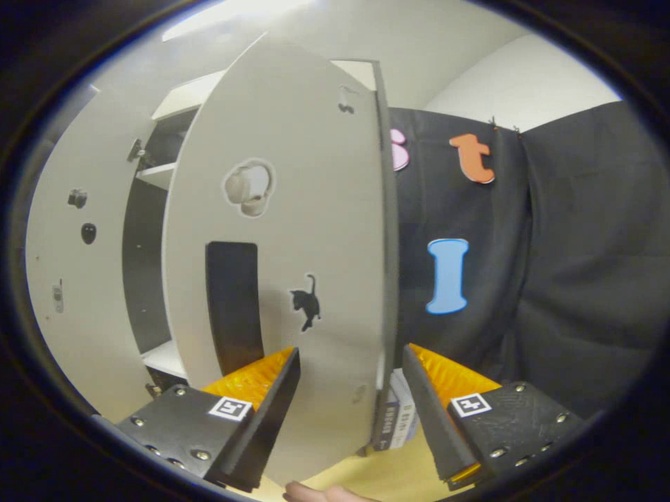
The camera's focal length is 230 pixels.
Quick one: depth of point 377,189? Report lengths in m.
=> ~0.279 m
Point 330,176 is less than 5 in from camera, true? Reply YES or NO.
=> NO
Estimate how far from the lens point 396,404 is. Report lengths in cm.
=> ~35.5 cm
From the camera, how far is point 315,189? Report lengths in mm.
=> ~216 mm
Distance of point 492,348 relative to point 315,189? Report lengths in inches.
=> ~44.5 in
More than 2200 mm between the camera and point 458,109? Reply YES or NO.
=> NO
